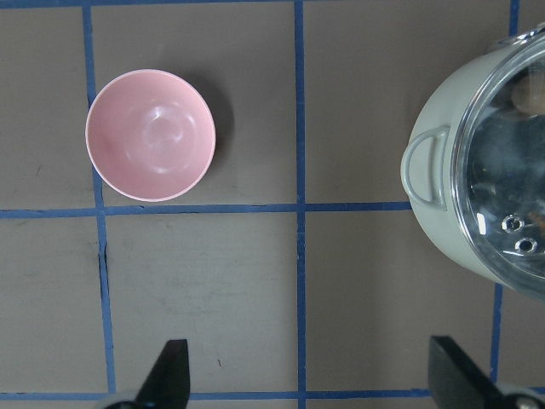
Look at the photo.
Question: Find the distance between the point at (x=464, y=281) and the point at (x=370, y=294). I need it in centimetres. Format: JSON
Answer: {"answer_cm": 11.5}

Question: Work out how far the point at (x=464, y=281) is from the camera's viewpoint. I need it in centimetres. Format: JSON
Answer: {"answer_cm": 47.6}

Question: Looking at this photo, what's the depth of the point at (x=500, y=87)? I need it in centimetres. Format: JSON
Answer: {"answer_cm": 32.4}

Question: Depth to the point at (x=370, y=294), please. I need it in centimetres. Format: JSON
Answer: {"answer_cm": 47.9}

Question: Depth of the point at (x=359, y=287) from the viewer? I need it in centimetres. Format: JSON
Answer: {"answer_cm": 47.8}

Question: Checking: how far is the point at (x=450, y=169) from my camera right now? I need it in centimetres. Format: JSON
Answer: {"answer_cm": 33.3}

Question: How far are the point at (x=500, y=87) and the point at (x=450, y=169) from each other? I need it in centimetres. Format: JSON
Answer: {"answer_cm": 7.8}

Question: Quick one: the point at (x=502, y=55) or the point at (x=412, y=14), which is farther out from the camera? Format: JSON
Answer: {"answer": "point at (x=412, y=14)"}

